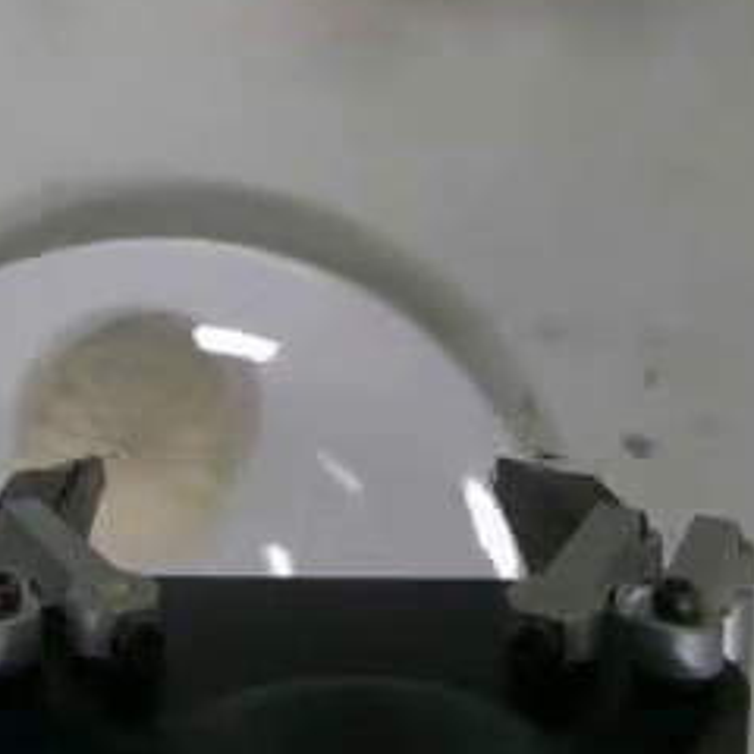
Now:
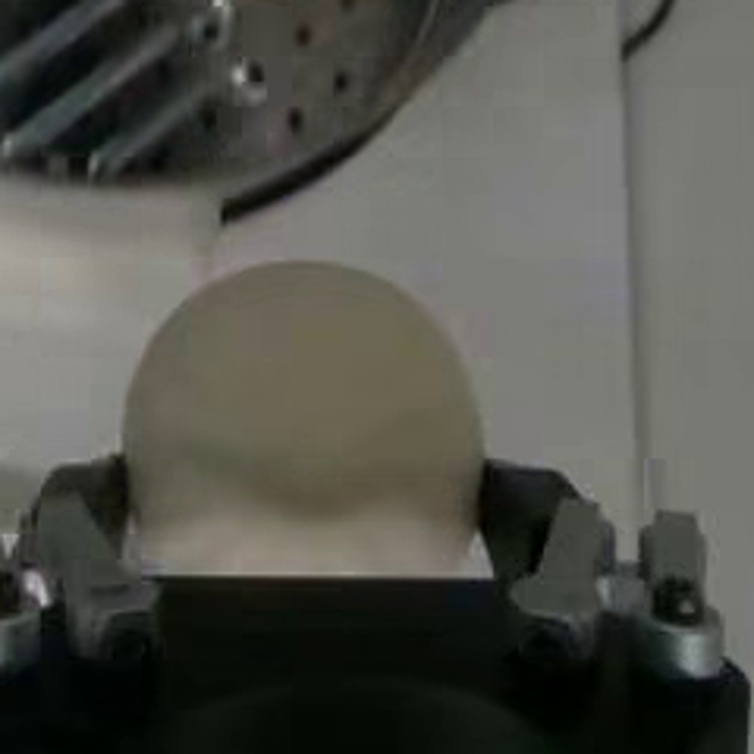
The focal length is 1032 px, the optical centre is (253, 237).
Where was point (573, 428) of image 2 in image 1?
out of view
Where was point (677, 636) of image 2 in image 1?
on the gripper
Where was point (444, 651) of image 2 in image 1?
on the gripper
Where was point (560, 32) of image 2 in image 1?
out of view
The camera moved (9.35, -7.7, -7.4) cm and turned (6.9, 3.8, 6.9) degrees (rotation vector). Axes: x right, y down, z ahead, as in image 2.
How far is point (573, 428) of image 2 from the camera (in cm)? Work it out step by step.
Match in image 1: out of view, so can't triangulate
Depth by eye ≈ 53.6 cm
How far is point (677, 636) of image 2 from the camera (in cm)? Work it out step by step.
Match in image 1: it moves with the camera, so can't triangulate
Depth by eye ≈ 14.4 cm
